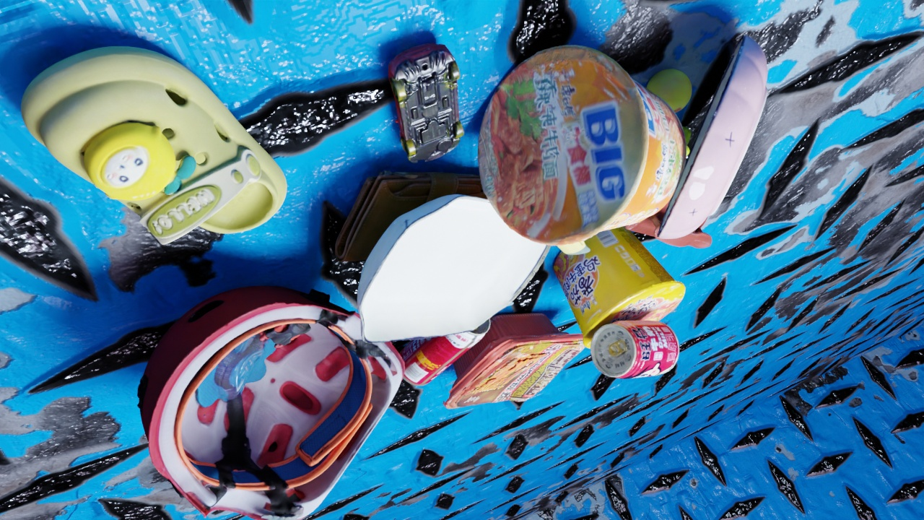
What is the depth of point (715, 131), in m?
0.59
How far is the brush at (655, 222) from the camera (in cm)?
80.0
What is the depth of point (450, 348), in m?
0.75
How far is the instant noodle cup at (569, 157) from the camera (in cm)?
54.3
